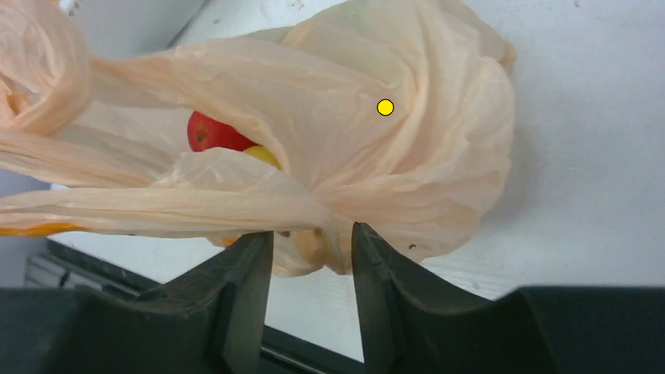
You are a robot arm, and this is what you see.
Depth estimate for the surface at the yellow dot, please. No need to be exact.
213 mm

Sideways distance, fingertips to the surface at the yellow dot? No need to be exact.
right: 42 mm

